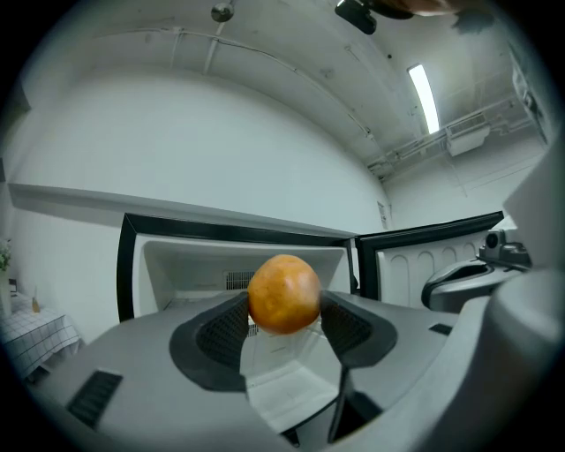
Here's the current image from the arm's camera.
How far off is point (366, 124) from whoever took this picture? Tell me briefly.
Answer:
Roughly 163.6 centimeters.
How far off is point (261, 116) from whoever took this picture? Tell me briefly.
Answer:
Roughly 108.7 centimeters.
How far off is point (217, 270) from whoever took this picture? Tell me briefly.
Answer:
Roughly 31.7 centimeters.
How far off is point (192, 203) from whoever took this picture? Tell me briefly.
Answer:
Roughly 65.7 centimeters.
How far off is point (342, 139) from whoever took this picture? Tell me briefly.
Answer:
Roughly 182.4 centimeters.
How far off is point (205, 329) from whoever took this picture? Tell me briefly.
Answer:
Roughly 5.6 centimeters.
